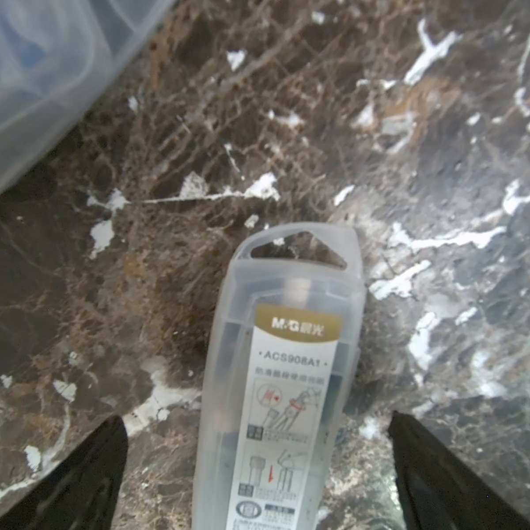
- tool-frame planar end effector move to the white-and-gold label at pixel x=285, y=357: Right 0.8 cm, up 2.6 cm
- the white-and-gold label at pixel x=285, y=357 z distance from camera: 8.7 cm
